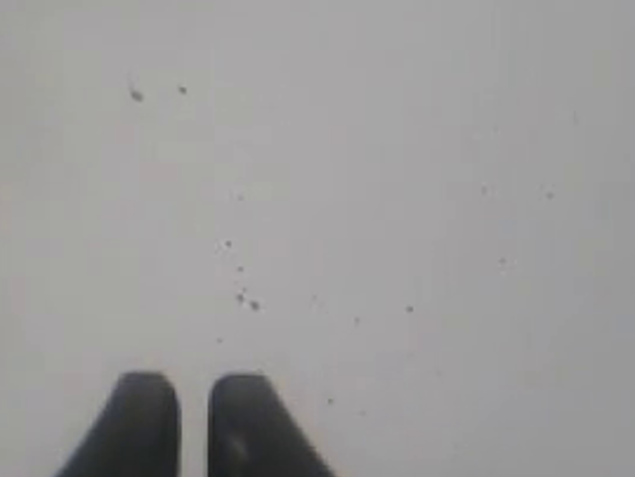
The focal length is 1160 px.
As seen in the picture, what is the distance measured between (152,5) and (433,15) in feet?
0.511

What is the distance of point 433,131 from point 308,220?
0.086 meters

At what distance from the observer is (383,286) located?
66.2 cm

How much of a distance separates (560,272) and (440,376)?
9.0 centimetres

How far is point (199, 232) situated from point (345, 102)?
108 millimetres

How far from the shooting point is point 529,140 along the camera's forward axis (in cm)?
66.4

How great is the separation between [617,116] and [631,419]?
17.3cm

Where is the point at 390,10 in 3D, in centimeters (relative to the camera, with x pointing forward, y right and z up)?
(64.3, 4.0, 12.6)

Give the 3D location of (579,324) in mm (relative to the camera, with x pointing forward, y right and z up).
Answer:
(683, 148, -48)

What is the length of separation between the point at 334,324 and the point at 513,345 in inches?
4.08

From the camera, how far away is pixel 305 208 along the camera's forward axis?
25.50 inches

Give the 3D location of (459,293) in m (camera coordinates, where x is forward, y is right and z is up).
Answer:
(0.669, 0.079, -0.031)

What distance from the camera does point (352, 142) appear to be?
0.648 meters

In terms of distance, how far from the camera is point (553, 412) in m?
0.686

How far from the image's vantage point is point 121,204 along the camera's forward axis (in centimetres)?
62.8

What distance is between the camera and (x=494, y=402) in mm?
680

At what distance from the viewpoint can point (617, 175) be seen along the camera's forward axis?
67.5 centimetres

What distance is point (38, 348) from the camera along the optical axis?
0.629 metres
